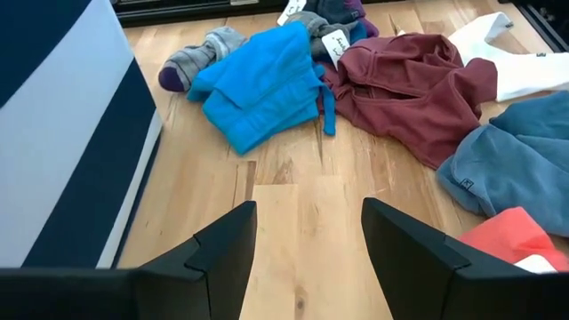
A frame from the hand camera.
Before grasping, in my camera's picture, do I need to go up or down to point straight at the garment at pixel (410, 94)? Answer: up
How far is the cloth at pixel (260, 92) from where the fingertips are? Give it in mm. Answer: 233
Lateral offset, tool tip to the garment at pixel (410, 94)? Give it in mm. Positive means right. Answer: +117
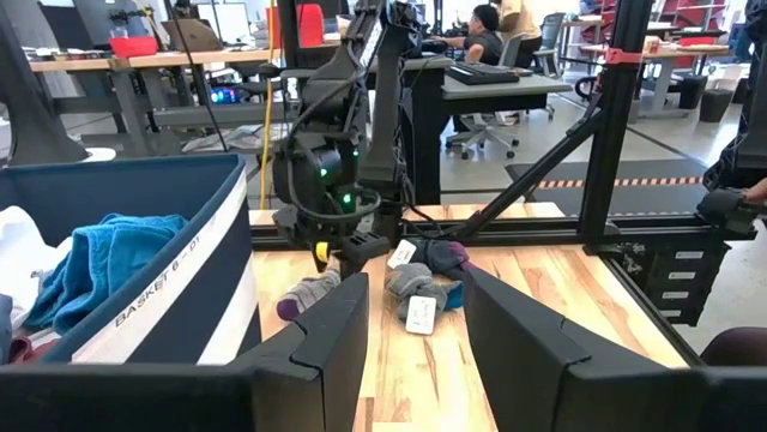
How far is the white garment at pixel (30, 258) from where the fingertips are? Give it in mm. Answer: 383
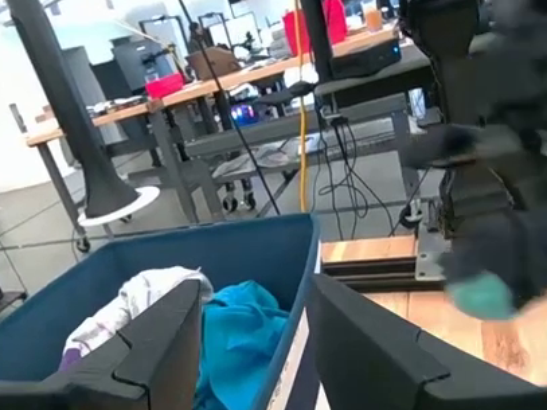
How far is the teal garment at pixel (242, 315) from where the fingertips are? Give it in mm. Answer: 261
